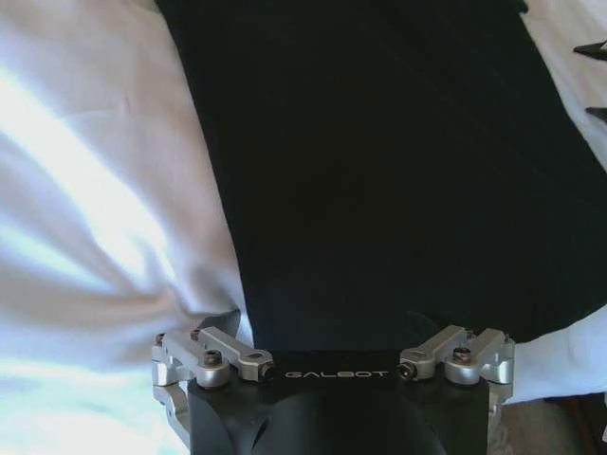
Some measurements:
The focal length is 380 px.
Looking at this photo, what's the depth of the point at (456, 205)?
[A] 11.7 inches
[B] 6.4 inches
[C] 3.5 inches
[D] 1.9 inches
[A] 11.7 inches
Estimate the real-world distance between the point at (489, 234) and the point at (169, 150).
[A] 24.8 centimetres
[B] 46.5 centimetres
[A] 24.8 centimetres
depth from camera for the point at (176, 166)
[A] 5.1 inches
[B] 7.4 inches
[B] 7.4 inches
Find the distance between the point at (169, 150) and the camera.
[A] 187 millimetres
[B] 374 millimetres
[A] 187 millimetres
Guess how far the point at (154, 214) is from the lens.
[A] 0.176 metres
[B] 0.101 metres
[A] 0.176 metres
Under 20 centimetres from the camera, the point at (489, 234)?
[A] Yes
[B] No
[B] No
